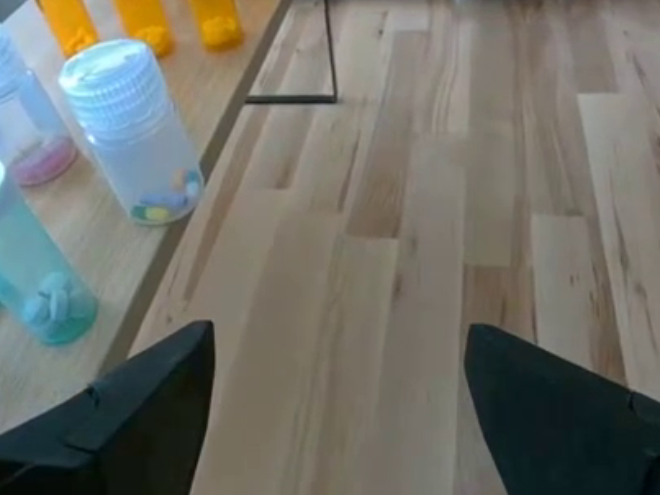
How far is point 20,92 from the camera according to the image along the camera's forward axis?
0.20m

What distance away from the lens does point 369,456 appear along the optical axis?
11.13 inches

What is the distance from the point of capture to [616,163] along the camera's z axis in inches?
15.81

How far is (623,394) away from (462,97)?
0.43m

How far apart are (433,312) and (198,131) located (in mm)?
182

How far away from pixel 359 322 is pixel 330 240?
7.3cm

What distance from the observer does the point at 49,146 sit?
0.22m

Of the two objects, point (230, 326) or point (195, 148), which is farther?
point (230, 326)

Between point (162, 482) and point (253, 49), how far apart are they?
0.826 ft

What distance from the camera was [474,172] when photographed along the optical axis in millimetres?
413

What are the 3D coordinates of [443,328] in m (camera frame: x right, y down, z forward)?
(0.069, 0.050, 0.328)

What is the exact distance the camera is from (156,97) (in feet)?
0.60

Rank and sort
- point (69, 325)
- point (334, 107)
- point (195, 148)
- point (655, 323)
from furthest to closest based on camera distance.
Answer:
point (334, 107), point (655, 323), point (195, 148), point (69, 325)

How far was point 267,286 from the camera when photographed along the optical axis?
364mm

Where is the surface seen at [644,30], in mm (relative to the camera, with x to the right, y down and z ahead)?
(294, -203, 511)

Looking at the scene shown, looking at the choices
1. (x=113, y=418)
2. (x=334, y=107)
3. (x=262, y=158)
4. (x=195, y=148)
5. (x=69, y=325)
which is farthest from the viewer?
(x=334, y=107)

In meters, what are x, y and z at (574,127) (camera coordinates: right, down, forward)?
(0.194, -0.096, 0.433)

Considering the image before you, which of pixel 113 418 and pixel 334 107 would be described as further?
pixel 334 107

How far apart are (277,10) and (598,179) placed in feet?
0.84

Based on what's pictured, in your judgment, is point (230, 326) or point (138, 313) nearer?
point (138, 313)

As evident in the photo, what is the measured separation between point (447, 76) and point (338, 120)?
11.5 cm

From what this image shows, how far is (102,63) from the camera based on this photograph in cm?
17.6

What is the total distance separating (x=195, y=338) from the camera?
94 mm
